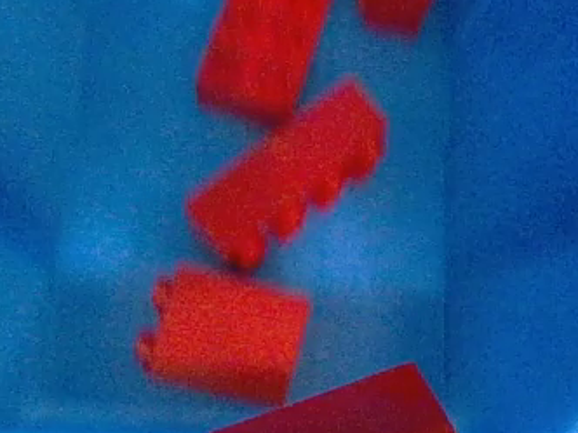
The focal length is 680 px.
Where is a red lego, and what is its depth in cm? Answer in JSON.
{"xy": [331, 145], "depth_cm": 20.2}
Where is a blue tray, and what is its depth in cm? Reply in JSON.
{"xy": [6, 138], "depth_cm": 16.4}
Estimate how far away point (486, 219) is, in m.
0.198
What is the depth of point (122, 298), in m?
0.213
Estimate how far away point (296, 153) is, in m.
0.199
